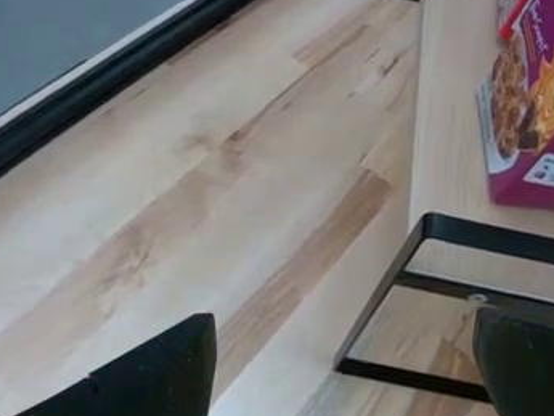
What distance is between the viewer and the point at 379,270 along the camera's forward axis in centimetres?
37.5

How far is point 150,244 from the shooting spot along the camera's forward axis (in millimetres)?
362

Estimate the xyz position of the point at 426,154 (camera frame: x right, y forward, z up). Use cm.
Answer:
(7.1, 24.5, 2.5)

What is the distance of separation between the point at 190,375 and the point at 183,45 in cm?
41.8

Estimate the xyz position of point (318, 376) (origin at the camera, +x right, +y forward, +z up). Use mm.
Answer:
(27, 327, -109)

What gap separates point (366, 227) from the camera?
1.289 feet

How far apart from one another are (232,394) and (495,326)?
250 mm

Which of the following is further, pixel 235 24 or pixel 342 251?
pixel 235 24

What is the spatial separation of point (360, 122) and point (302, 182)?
0.084 metres

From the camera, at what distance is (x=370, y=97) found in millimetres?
466

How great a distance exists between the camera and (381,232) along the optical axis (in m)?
0.393

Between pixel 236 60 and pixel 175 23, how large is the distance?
0.197 feet

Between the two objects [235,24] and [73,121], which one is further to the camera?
[235,24]

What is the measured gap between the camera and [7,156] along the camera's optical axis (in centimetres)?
36.9

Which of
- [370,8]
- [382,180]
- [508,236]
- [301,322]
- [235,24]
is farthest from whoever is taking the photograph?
[370,8]

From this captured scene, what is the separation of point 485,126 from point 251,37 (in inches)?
11.29

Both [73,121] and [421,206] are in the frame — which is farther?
[73,121]

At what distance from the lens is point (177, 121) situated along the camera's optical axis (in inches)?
16.60

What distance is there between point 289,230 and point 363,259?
58mm

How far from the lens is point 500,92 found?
0.243 meters

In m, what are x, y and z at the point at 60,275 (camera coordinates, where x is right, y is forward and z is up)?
(-0.141, 0.341, -0.044)

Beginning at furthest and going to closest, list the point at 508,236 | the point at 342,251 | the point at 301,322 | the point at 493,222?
the point at 342,251, the point at 301,322, the point at 493,222, the point at 508,236

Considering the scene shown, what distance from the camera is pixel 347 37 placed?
0.503 metres
